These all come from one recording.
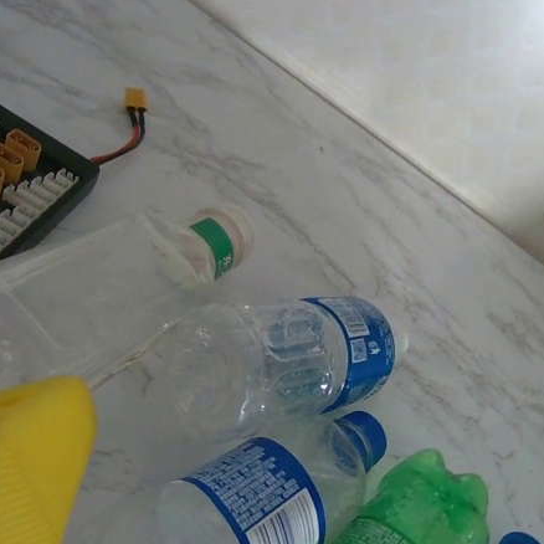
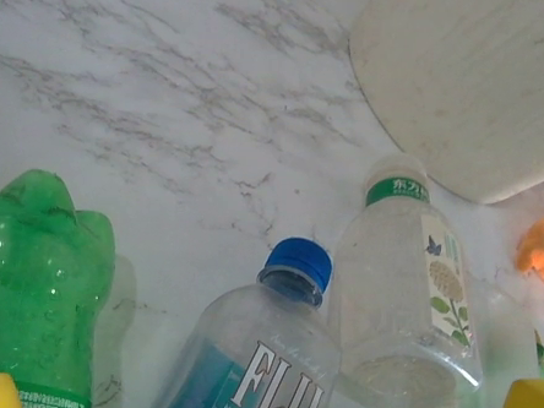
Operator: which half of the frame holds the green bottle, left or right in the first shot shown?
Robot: right
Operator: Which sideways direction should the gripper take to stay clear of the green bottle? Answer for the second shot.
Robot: right
